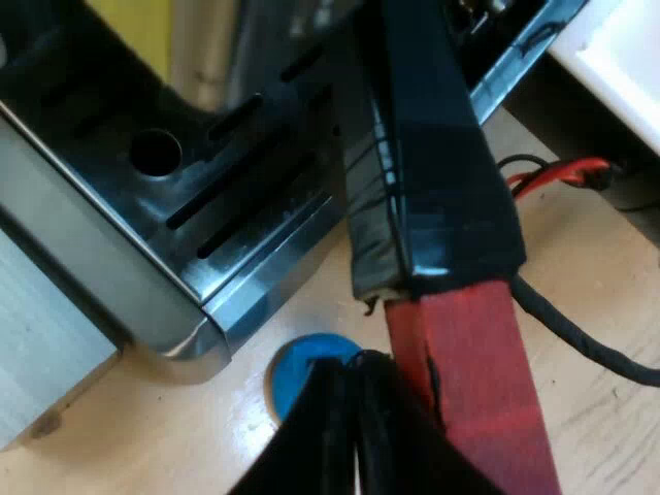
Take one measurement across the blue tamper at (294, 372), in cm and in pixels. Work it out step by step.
Physical size ≈ 4.3 cm
Edge pixels: (270, 393), (338, 334)
Size in the image = sqrt((338 - 270)^2 + (393 - 334)^2) = 90 px
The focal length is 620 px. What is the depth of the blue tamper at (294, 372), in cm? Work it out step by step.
Distance = focal length * physical size / size in the image = 620 * 4.3 / 90 = 29.6 cm
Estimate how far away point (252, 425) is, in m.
0.28
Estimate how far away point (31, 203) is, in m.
0.22
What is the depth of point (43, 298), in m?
0.22
